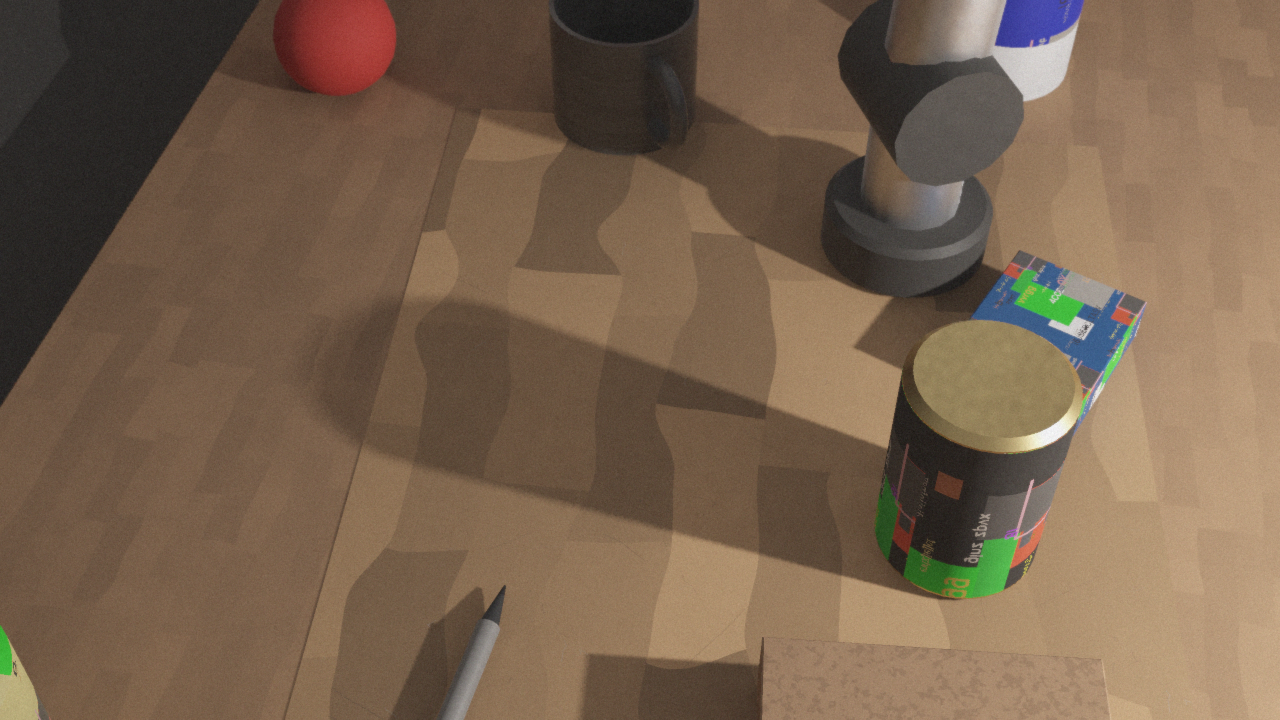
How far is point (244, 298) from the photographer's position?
2.722 ft

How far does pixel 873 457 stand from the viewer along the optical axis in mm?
755

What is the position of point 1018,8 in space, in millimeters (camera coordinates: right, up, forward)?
(218, 203, 899)

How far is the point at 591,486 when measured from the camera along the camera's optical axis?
2.436 feet

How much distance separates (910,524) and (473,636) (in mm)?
195

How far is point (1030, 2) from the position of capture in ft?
2.94

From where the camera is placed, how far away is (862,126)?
932 millimetres

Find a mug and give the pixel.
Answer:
(624, 78)

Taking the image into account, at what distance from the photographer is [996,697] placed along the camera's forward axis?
624 millimetres

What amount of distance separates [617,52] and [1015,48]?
24.2cm

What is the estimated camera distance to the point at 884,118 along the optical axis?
756 mm

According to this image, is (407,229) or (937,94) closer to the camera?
(937,94)

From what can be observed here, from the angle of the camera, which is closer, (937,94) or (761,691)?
(761,691)

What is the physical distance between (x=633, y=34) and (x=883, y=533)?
38.6cm

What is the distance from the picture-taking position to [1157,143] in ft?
3.02

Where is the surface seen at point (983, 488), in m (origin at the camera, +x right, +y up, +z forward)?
(0.140, -0.053, 0.637)

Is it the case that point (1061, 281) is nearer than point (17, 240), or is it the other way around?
point (1061, 281)

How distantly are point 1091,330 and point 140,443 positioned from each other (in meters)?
0.47
